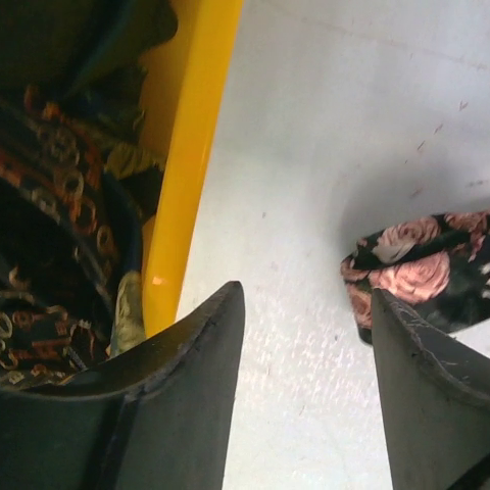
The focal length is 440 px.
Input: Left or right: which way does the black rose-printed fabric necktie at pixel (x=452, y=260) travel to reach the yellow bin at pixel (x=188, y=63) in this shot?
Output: left
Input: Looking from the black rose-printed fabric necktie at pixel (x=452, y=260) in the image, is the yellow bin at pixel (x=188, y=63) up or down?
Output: up
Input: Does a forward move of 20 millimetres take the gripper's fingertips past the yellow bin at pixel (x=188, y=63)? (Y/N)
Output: N
